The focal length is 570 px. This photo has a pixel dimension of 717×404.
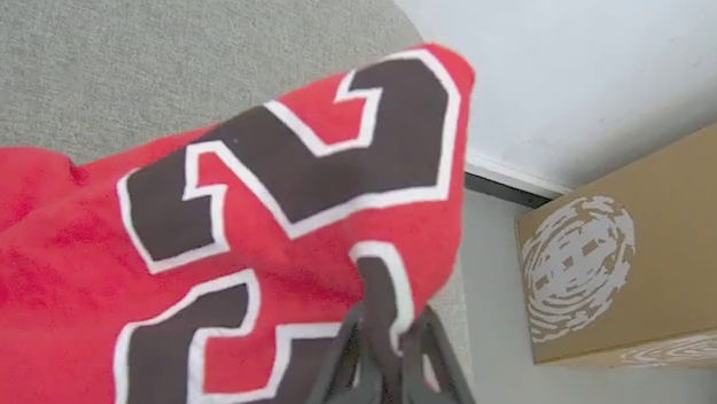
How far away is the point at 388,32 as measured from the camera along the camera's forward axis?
0.414m

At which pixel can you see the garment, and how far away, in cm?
[5,351], 14.4 cm

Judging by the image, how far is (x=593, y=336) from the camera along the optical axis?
0.727m

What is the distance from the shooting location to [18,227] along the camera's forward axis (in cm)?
15.7

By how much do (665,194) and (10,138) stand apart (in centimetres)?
70.0

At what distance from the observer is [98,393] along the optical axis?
0.452 ft

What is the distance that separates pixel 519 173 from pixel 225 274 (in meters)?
0.777

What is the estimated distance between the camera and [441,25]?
58.4 centimetres

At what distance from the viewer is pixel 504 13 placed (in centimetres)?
57.2

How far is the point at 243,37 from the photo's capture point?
326 millimetres

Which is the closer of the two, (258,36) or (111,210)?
(111,210)

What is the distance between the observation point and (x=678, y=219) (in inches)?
26.42

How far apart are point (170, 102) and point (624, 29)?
505 mm

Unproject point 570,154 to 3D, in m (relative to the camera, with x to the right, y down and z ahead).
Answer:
(0.313, -0.070, 0.823)

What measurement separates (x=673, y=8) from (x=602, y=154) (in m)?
0.291

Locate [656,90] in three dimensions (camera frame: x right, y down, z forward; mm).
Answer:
(371, -139, 689)

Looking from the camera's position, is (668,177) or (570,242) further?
(570,242)
